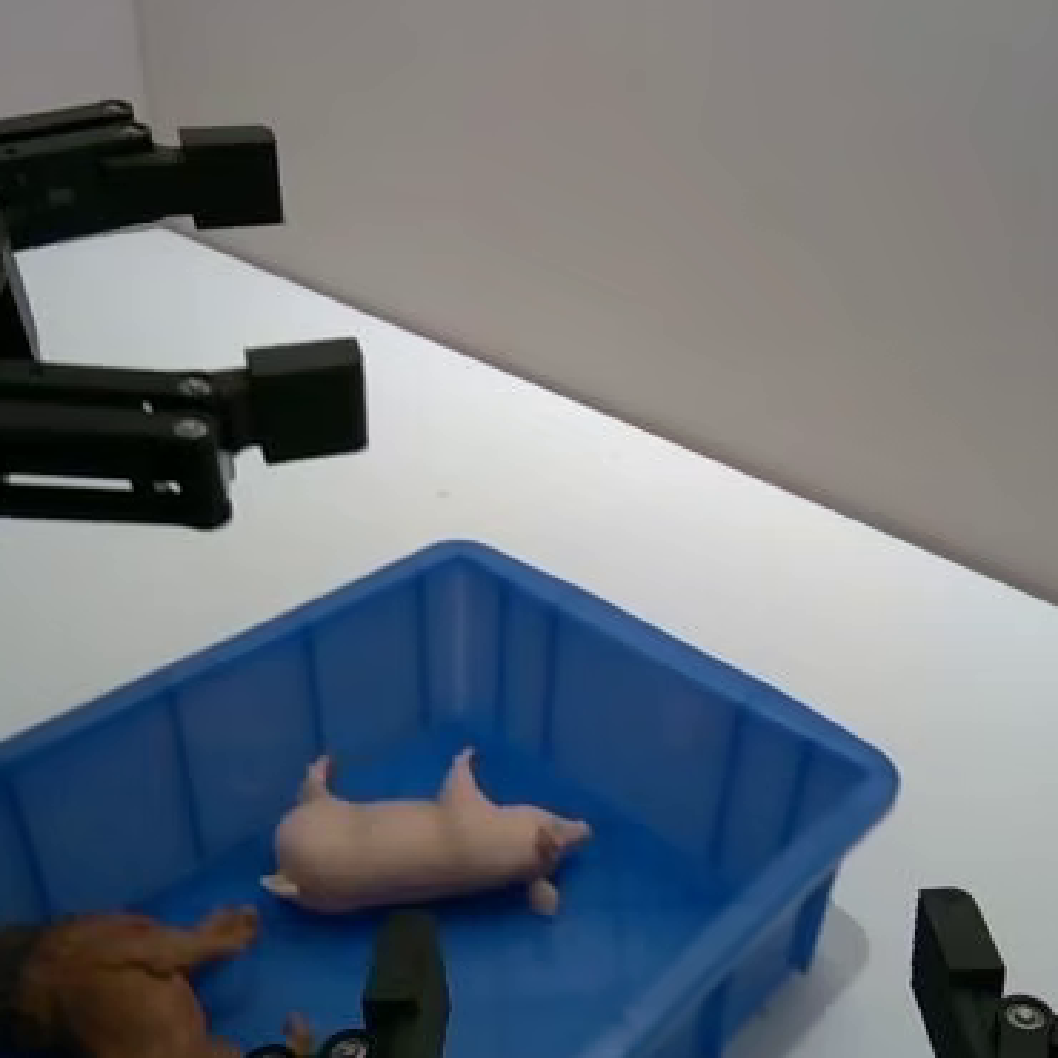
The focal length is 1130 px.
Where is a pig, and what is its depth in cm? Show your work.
Pixel: (421, 842)
Edges: (275, 832), (590, 832)
Size in pixels = 590 − 275 = 315 px
Physical size ≈ 9.6 cm
Distance from the camera = focal length × physical size ÷ size in pixels = 1130 × 9.6 ÷ 315 = 34.4 cm
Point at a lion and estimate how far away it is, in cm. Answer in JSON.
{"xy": [112, 1002], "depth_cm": 26.6}
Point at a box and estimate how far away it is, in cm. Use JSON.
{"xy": [681, 693], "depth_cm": 34.8}
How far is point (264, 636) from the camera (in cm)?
33.4
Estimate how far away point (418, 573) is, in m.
0.38
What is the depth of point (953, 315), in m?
0.53
